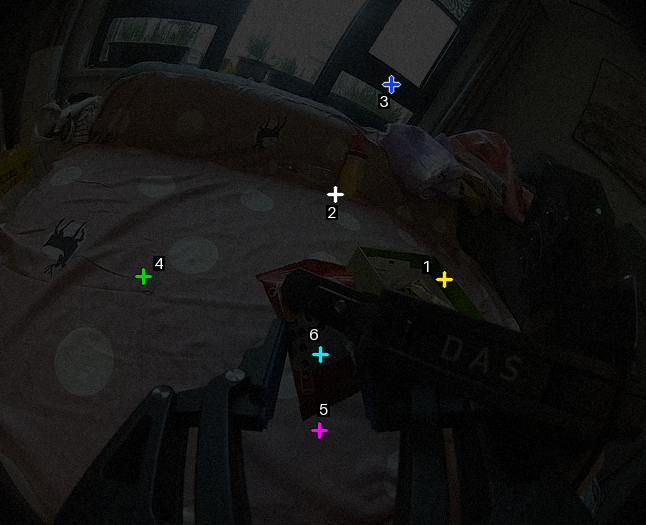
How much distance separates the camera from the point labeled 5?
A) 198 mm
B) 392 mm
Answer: A
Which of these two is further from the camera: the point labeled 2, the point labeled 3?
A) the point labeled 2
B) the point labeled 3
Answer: B
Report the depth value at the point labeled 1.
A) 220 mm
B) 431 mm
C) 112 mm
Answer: B
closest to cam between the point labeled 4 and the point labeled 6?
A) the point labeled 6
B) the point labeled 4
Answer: A
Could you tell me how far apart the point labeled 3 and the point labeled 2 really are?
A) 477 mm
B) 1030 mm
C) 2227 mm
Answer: B
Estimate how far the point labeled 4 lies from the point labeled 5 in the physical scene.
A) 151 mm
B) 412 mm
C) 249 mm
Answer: C
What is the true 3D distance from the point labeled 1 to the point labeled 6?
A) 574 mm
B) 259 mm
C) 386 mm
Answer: C
